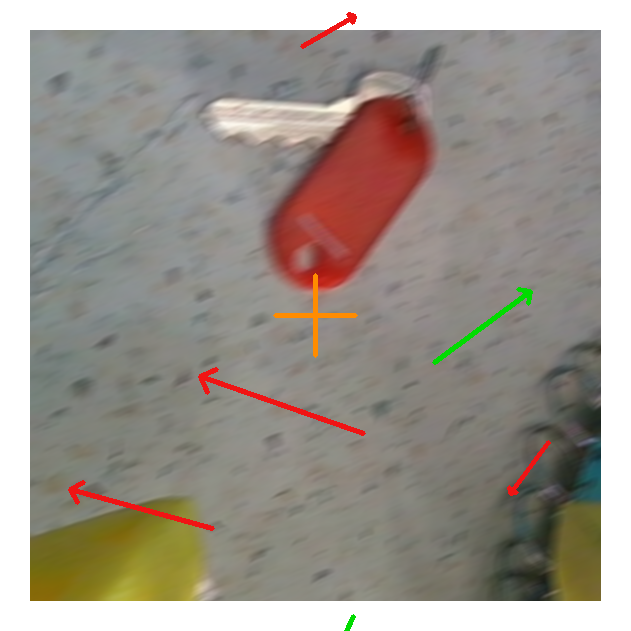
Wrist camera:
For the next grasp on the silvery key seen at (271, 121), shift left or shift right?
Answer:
left
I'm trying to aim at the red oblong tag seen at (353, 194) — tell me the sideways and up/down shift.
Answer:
left 0.2 in, up 1.1 in
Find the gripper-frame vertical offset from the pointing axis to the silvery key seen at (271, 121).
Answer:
up 1.7 in
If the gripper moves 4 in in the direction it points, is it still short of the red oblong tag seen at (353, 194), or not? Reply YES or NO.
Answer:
NO
